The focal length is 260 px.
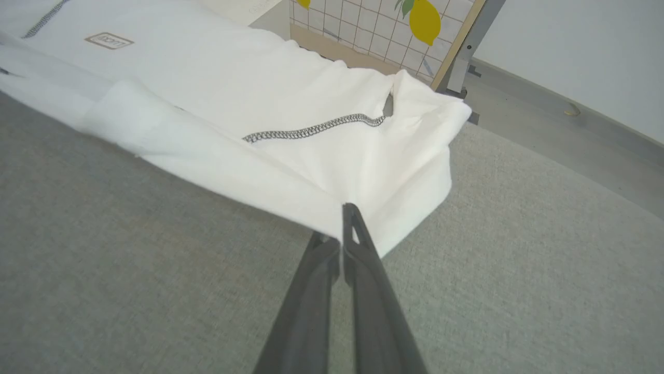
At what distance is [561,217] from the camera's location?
0.190 metres

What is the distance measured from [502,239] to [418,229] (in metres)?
0.060

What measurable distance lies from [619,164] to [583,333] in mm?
939

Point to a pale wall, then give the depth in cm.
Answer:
(570, 46), 62.6 cm

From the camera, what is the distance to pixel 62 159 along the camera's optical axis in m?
0.156

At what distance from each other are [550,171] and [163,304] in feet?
0.978

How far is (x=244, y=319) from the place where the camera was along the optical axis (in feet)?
0.418

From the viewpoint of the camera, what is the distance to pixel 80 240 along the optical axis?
0.443ft

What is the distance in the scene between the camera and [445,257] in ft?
0.519

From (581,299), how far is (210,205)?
24.1 cm

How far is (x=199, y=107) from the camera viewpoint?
0.182 metres

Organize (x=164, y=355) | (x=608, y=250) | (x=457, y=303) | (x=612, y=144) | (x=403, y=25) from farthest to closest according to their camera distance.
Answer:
1. (x=612, y=144)
2. (x=403, y=25)
3. (x=608, y=250)
4. (x=457, y=303)
5. (x=164, y=355)

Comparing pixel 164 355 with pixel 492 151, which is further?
pixel 492 151

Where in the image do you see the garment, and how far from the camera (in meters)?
(291,124), 0.179 meters

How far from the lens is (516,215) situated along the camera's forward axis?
0.600ft

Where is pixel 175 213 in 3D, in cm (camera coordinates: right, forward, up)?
(-9.2, 14.9, -1.6)

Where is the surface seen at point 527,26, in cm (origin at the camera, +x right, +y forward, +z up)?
(50.2, 63.7, 41.3)

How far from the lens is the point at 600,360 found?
0.462ft

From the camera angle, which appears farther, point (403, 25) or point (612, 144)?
point (612, 144)
